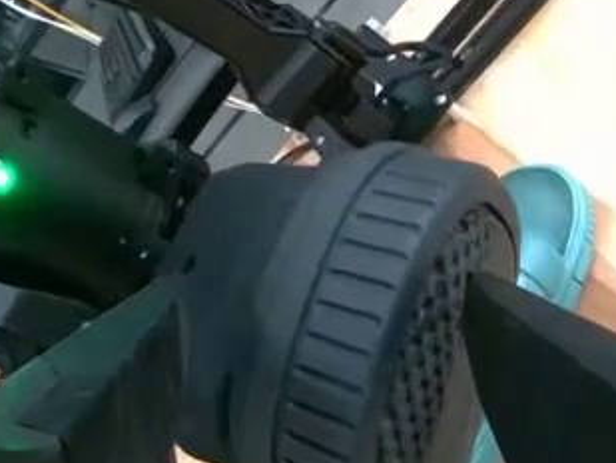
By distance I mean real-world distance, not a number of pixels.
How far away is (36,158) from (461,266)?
3.96 inches

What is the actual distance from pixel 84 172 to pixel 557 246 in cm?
30.6

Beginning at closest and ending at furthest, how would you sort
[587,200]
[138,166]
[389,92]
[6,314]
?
[6,314] < [138,166] < [587,200] < [389,92]

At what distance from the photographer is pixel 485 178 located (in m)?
0.117

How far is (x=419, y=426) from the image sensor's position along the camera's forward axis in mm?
113

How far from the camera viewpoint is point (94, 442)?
6.5 cm

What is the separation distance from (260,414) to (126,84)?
1.024m

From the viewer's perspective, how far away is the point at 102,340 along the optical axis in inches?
3.09

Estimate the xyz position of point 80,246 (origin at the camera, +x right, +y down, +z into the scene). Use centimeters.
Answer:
(-5.6, 0.4, 15.6)

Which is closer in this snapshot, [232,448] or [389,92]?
[232,448]

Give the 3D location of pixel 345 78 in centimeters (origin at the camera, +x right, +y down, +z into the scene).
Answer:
(3.0, -12.5, 52.7)

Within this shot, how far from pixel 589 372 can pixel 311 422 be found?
0.045 metres

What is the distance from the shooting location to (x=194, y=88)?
0.914 meters

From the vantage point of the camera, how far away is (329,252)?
10.9 cm

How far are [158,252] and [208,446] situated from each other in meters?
0.057

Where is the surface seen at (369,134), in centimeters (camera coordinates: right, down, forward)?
(5.2, -8.3, 55.4)

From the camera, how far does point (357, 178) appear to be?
4.48 inches

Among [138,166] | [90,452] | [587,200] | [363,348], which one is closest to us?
[90,452]

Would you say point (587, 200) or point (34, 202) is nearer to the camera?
point (34, 202)

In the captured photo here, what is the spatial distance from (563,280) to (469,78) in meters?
0.234

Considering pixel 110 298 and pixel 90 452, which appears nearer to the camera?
pixel 90 452

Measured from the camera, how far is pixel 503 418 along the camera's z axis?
9.6 centimetres

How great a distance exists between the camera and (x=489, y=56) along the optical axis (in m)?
0.548
